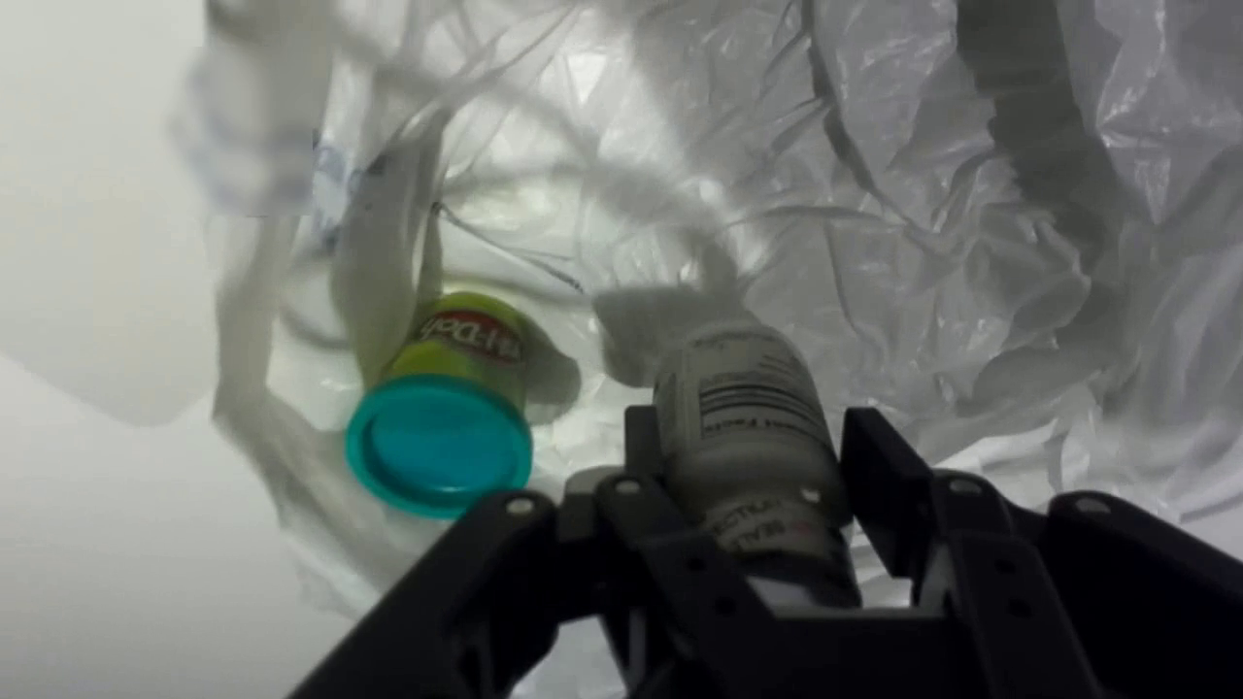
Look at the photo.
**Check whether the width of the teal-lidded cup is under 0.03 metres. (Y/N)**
N.

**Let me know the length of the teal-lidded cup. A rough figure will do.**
The actual length of the teal-lidded cup is close to 0.06 metres.

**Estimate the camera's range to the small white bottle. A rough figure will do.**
From where the picture was taken, the small white bottle is about 0.15 metres away.

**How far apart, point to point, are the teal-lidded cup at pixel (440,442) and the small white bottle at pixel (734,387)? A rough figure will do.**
A string stretched from the teal-lidded cup to the small white bottle would measure 0.08 metres.

